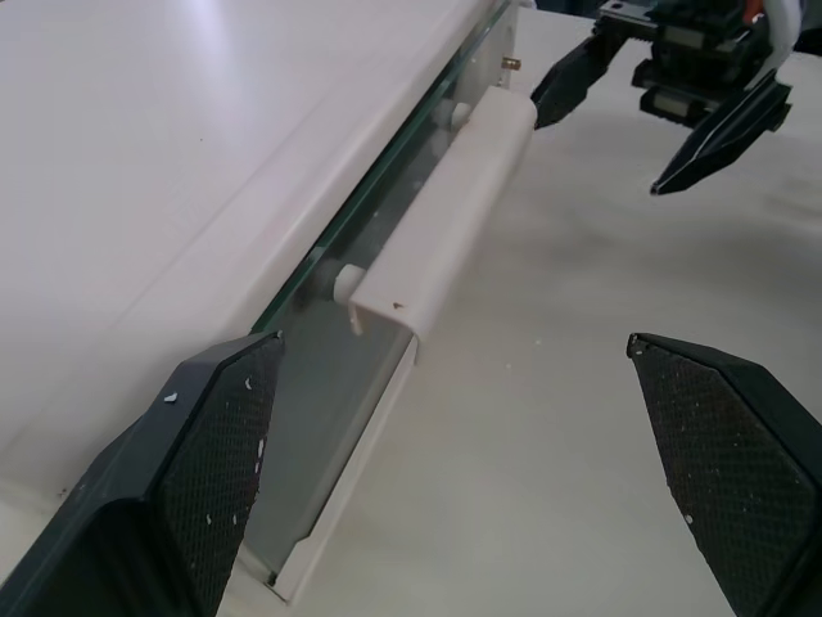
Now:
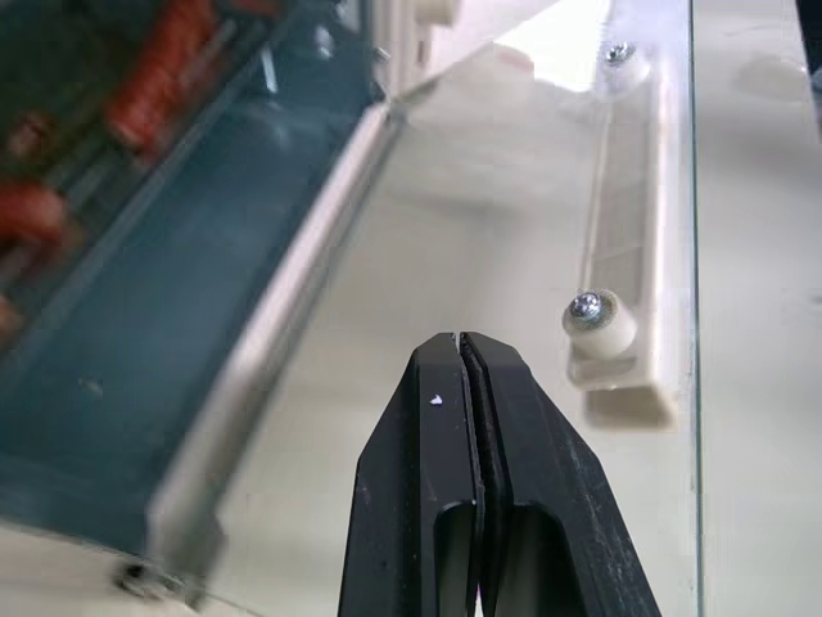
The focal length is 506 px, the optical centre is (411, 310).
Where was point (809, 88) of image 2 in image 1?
out of view
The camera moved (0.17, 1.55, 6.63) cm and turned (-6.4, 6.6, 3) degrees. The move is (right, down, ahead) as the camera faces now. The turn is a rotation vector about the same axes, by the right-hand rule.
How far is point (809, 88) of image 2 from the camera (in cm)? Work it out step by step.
Same point in image 1: out of view, so can't triangulate
Estimated depth ~ 35.5 cm
